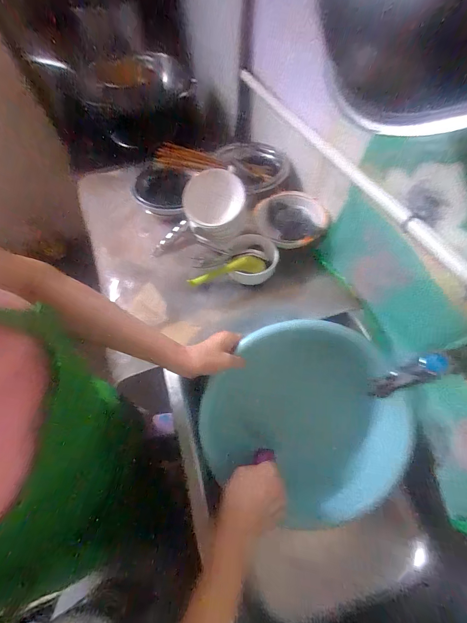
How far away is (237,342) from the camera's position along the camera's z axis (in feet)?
1.329

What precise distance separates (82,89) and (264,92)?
443 mm

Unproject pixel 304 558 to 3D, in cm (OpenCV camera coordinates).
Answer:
(12.7, 44.5, 47.2)

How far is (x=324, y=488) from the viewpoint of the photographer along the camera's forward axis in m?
0.455

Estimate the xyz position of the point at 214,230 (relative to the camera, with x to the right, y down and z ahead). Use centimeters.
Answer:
(-3.6, -15.1, 48.7)

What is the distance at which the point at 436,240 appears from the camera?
0.327 m

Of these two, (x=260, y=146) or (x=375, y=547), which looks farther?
(x=260, y=146)

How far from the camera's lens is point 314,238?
528 mm

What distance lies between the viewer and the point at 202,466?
1.338 feet

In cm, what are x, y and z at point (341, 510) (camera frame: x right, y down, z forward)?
(18.0, 33.0, 43.4)

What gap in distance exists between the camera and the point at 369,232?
44.6 cm

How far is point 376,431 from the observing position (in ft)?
1.462

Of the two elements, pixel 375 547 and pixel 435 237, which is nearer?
pixel 435 237

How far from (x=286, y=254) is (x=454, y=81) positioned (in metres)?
0.331

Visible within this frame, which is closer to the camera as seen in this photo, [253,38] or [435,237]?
[435,237]

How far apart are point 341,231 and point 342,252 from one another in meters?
0.039

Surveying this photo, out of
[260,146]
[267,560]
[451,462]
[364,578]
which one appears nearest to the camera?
[451,462]

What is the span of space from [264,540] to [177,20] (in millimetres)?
1022

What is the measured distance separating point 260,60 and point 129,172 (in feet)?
1.190

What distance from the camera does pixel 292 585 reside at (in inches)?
17.56

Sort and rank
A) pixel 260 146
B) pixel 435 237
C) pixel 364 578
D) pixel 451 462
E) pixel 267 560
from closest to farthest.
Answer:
pixel 435 237 → pixel 451 462 → pixel 364 578 → pixel 267 560 → pixel 260 146

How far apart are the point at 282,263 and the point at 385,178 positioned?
229mm

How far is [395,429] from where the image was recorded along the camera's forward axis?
430 mm
